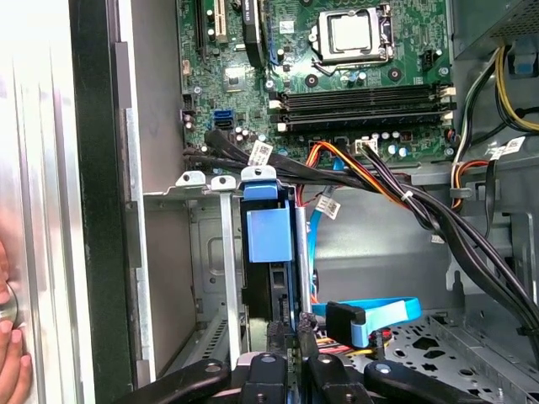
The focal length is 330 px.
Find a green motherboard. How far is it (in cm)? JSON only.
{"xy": [220, 79], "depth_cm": 30.7}
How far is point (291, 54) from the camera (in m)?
0.30
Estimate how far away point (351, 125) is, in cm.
28.8
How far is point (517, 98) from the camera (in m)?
0.30
